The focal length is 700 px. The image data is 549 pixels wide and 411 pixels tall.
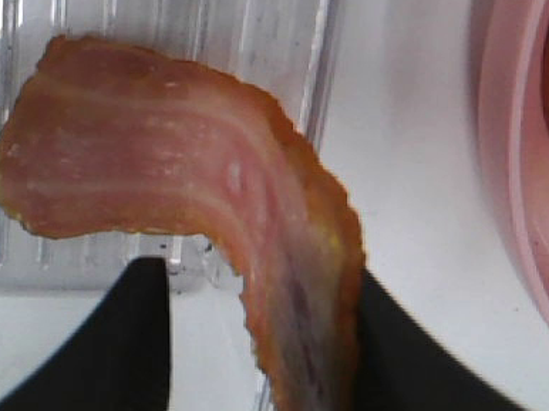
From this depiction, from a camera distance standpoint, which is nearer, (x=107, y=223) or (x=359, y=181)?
(x=107, y=223)

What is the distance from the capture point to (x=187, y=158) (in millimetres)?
163

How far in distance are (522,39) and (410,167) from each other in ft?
0.160

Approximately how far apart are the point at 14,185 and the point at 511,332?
151 millimetres

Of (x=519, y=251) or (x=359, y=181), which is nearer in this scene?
(x=519, y=251)

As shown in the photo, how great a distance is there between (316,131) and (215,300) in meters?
0.054

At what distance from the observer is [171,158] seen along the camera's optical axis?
0.163 m

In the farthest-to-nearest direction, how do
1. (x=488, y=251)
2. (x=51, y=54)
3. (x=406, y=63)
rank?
(x=488, y=251)
(x=406, y=63)
(x=51, y=54)

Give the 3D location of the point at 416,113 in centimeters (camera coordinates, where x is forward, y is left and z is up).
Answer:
(18.6, -3.7, 2.4)

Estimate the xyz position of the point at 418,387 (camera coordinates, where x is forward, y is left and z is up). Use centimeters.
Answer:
(8.2, -1.6, -2.0)

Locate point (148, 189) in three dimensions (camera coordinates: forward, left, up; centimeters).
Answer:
(16.6, 3.0, 0.4)

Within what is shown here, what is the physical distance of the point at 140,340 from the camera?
91 millimetres

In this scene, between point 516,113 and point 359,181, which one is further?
point 359,181

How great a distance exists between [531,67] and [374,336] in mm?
111

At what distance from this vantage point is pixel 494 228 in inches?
8.12

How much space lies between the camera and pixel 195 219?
16.8cm

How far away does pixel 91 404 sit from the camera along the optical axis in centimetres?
7.7

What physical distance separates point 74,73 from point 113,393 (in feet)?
0.312

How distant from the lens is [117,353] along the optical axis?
8.7 cm

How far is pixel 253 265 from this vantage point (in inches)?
5.68

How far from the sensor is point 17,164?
0.160m

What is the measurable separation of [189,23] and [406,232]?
0.278ft

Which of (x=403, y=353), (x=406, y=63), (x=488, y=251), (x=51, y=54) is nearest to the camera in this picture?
(x=403, y=353)
